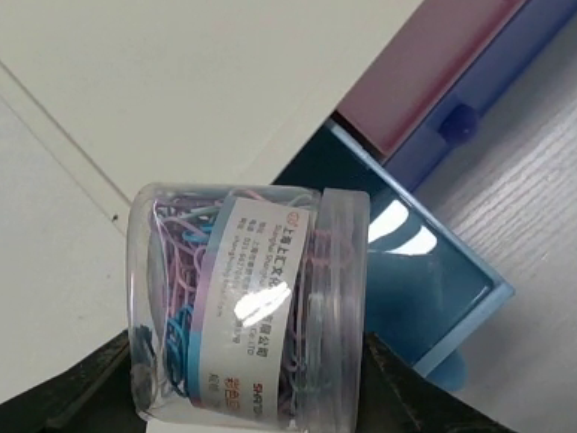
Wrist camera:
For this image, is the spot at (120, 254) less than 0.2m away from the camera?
No
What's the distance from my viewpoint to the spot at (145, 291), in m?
Around 0.120m
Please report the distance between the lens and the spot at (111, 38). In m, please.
Around 0.215m
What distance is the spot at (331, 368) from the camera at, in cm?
Around 11.7cm
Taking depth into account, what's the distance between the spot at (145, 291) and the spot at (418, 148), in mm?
Around 190mm
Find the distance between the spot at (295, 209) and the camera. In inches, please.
Around 4.9in
